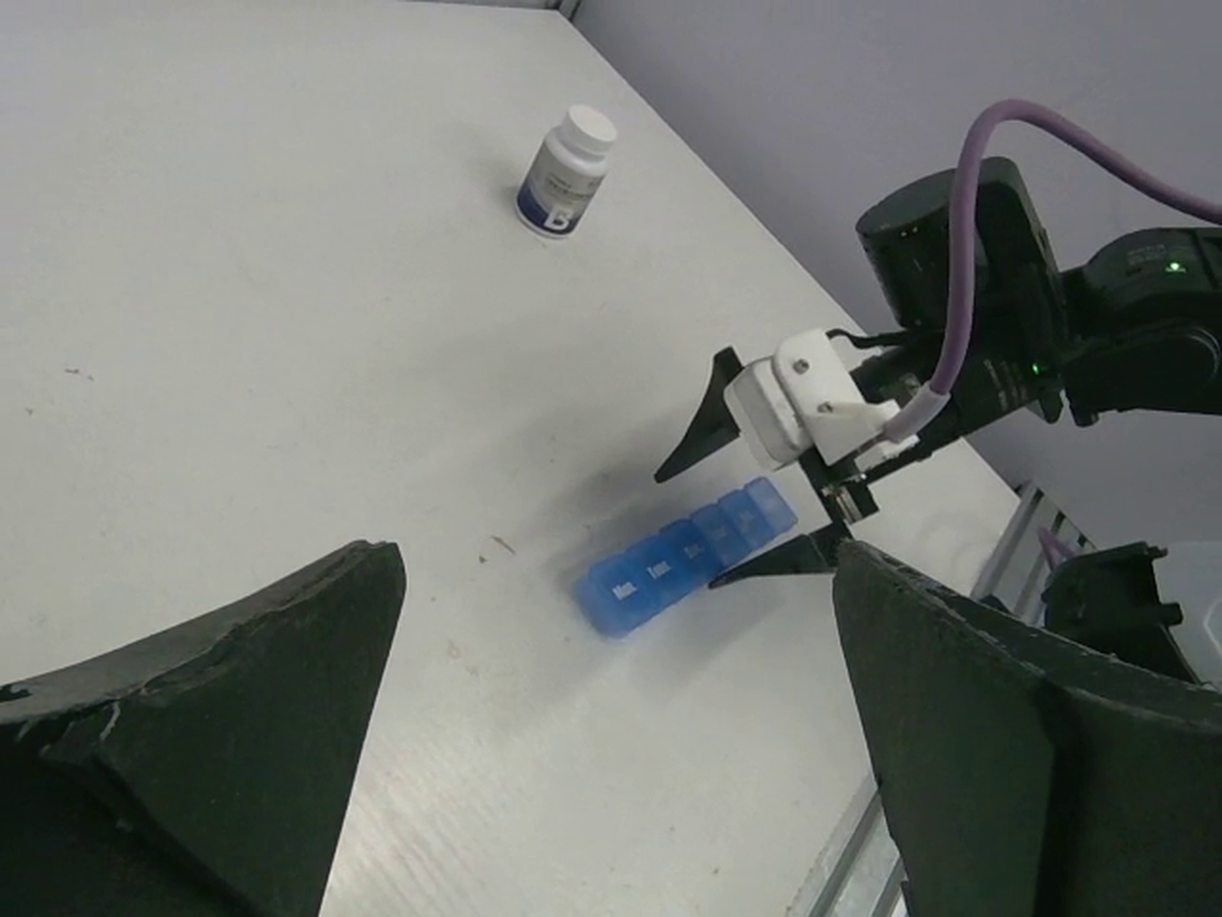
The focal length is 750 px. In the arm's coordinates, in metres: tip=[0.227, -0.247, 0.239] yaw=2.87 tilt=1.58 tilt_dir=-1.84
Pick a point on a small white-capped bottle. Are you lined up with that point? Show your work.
Small white-capped bottle: at (566, 172)
Going straight down, the gripper lands at: (358, 820)
Offset right in the picture: about 0.032 m
Offset up in the picture: about 0.415 m
Picture right, in the arm's axes = (cos(yaw), sin(yaw)) = (cos(2.87), sin(2.87)) = (-0.963, 0.268)
Picture up, in the arm's axes = (-sin(yaw), cos(yaw)) = (-0.268, -0.963)
Move = offset right * picture right + offset up * picture up = 0.032 * (-0.963, 0.268) + 0.415 * (-0.268, -0.963) = (-0.142, -0.391) m
Goal = tip + move = (0.227, -0.247) + (-0.142, -0.391) = (0.085, -0.638) m
Distance to move = sqrt((-0.142)^2 + (-0.391)^2) = 0.416 m
Lined up (within 0.02 m)? 0.416 >= 0.02, so no
